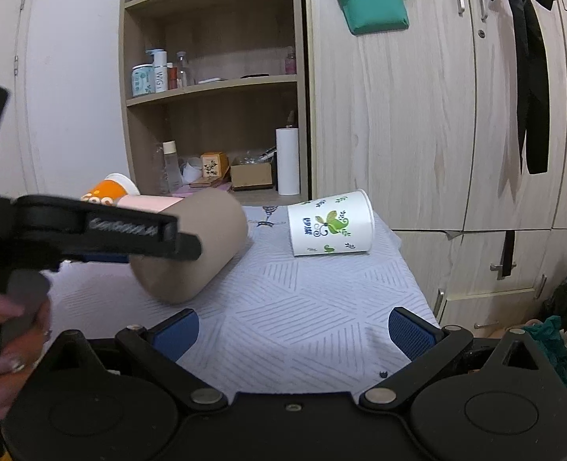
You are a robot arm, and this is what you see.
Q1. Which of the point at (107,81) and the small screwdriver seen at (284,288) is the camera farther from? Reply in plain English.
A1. The camera can't see the small screwdriver from here.

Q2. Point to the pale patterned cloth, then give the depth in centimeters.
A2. (316,295), 25.5 cm

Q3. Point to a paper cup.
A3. (330,223)

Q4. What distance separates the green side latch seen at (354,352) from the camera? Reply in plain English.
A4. I can't spot any green side latch.

